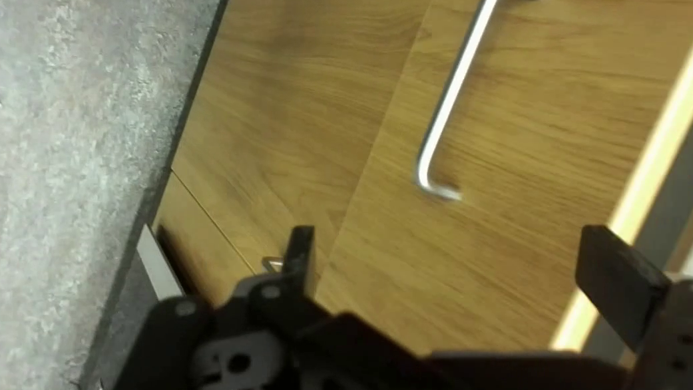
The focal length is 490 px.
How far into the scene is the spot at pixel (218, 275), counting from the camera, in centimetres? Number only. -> 60.1
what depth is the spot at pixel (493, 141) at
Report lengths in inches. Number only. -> 9.1
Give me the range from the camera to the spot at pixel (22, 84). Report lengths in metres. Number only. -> 0.775
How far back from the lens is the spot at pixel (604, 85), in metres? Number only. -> 0.196
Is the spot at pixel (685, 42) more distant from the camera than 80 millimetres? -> yep
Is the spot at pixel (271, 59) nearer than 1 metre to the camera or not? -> yep
